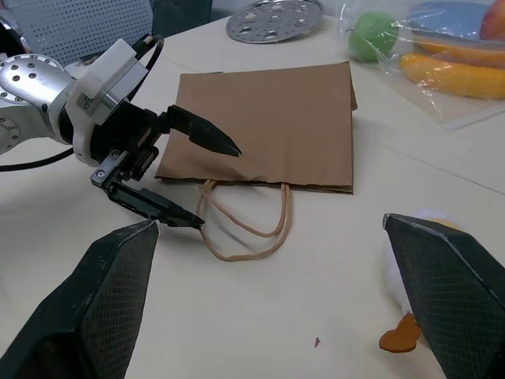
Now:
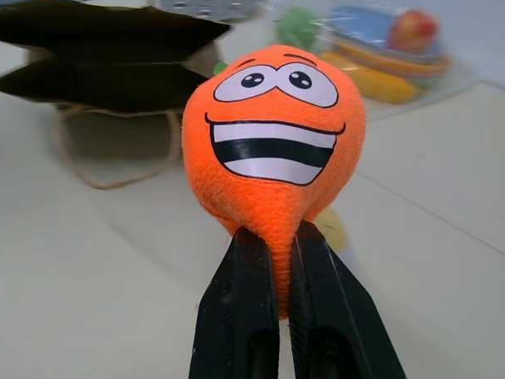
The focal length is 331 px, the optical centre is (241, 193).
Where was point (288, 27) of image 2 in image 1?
[362, 34]
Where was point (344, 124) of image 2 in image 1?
moved
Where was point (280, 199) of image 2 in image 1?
moved
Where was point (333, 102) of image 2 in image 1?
moved
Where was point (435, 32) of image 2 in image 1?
out of view
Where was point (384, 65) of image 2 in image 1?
[483, 59]
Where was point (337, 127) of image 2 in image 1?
moved
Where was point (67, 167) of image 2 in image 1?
hidden
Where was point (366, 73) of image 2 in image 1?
[461, 71]
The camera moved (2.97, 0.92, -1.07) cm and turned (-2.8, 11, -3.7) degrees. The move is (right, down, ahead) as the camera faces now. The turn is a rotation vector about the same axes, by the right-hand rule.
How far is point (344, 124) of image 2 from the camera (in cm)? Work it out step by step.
Same point in image 1: it moved, so can't triangulate
Depth by eye ≈ 10.1 cm
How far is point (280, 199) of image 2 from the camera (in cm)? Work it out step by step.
Same point in image 1: it moved, so can't triangulate
Depth by eye ≈ 8.4 cm
